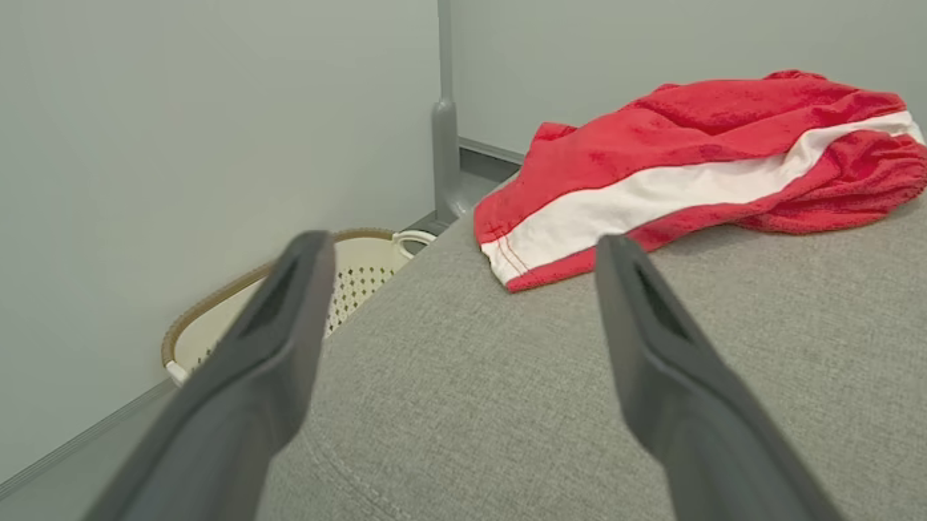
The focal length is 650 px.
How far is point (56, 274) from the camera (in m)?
0.559
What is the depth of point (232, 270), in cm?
70.4
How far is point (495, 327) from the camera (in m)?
0.330
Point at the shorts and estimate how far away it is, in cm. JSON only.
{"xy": [705, 166], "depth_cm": 38.9}
